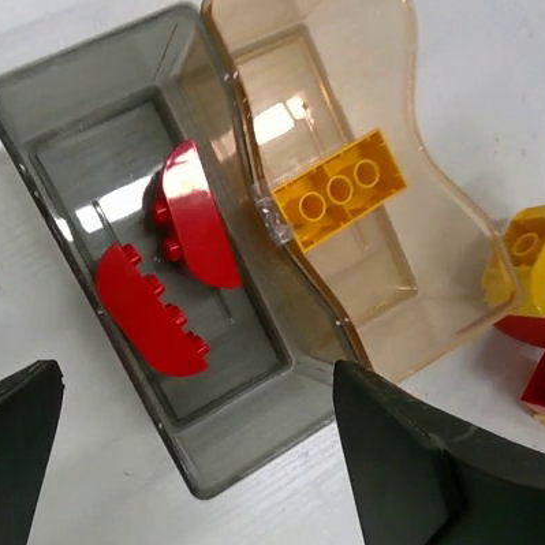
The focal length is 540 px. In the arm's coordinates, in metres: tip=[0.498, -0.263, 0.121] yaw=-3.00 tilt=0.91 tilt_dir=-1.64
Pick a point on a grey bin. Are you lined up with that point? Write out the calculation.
Grey bin: pixel (81, 149)
Spot straight below the gripper: (156, 353)
Error right in the image ≈ -0.028 m
Error up in the image ≈ 0.089 m
Image right, in the arm's axes = (cos(yaw), sin(yaw)) = (cos(-3.00), sin(-3.00)) = (-0.990, -0.141)
Image up, in the arm's axes = (-sin(yaw), cos(yaw)) = (0.141, -0.990)
Move = error right * image right + error up * image up = -0.028 * (-0.990, -0.141) + 0.089 * (0.141, -0.990) = (0.040, -0.084) m
Goal = tip + move = (0.498, -0.263) + (0.040, -0.084) = (0.538, -0.347) m
Distance to move = sqrt(0.040^2 + (-0.084)^2) = 0.093 m
Lined up (within 0.02 m)? 0.093 >= 0.02, so no
